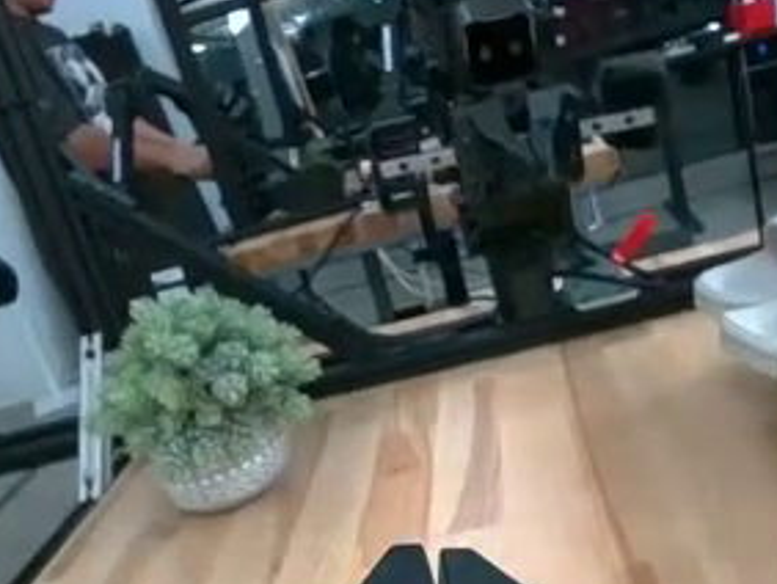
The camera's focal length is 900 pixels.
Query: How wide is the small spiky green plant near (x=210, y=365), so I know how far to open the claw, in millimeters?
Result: 128
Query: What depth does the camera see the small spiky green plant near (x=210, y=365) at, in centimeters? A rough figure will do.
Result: 56
